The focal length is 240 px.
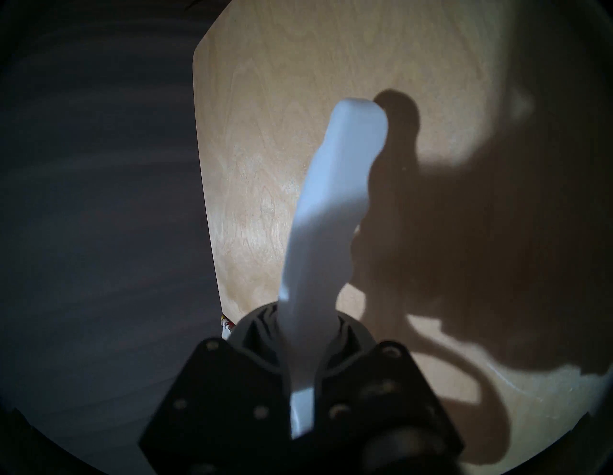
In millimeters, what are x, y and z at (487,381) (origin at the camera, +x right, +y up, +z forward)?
(75, -59, 78)

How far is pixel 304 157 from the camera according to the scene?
0.14m

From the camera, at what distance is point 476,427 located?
3.25 inches

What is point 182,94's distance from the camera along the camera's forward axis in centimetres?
73.3

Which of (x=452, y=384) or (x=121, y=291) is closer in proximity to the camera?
(x=452, y=384)

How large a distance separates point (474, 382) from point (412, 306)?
0.138ft

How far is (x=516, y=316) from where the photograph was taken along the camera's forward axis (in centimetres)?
6.8

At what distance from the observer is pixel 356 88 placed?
0.10m

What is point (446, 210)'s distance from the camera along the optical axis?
8.3cm

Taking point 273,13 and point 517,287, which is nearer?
point 517,287

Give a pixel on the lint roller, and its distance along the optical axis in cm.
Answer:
[331, 205], 7.2 cm

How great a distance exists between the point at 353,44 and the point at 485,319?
0.13 m

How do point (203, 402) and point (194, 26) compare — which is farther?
point (194, 26)

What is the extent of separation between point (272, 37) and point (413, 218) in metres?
0.15

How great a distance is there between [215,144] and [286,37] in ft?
0.48

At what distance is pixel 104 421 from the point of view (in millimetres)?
769

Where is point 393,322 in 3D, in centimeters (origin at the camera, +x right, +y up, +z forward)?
(4.5, -4.4, 11.3)

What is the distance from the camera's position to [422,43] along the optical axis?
7.3cm
